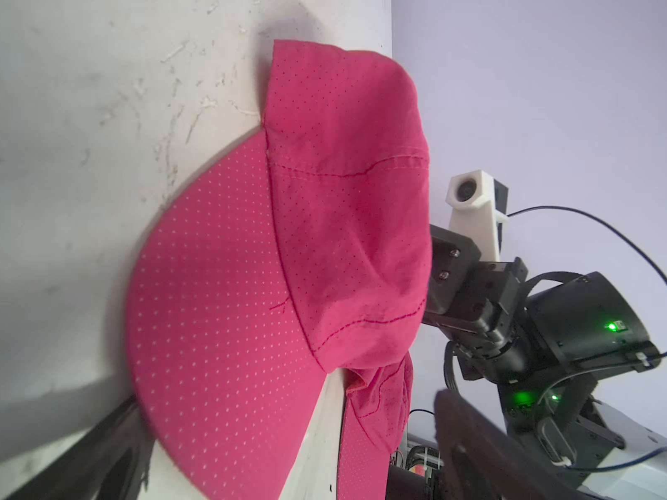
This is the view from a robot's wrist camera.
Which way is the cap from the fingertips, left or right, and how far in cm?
left by 1.0 centimetres
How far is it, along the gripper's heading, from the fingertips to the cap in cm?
5.4 centimetres
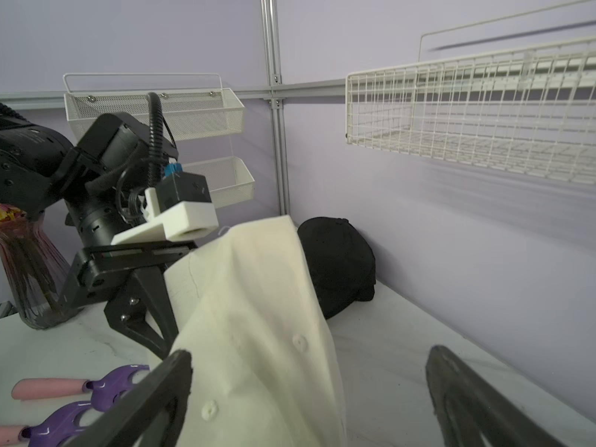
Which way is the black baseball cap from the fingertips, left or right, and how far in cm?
right by 5.5 centimetres
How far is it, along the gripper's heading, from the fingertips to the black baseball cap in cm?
34.1 centimetres
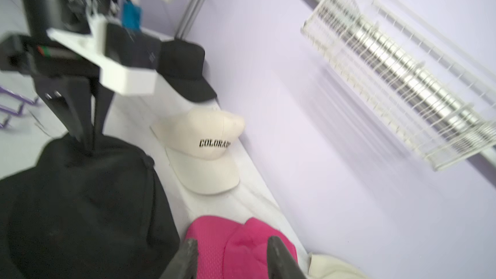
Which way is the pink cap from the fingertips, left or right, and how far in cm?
right by 0.2 centimetres
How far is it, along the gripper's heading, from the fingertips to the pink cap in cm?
11.9 centimetres
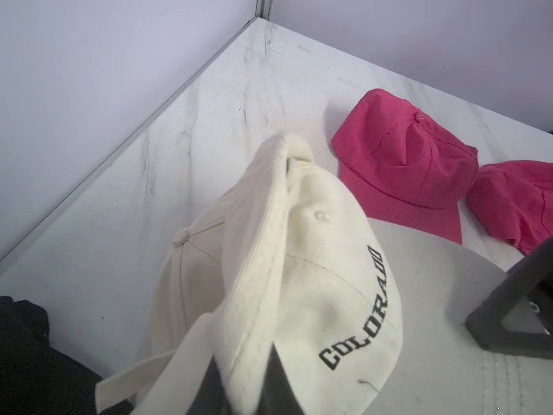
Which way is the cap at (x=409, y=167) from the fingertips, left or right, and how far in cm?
right by 21.2 centimetres
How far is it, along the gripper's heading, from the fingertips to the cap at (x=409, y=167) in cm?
23.1 centimetres
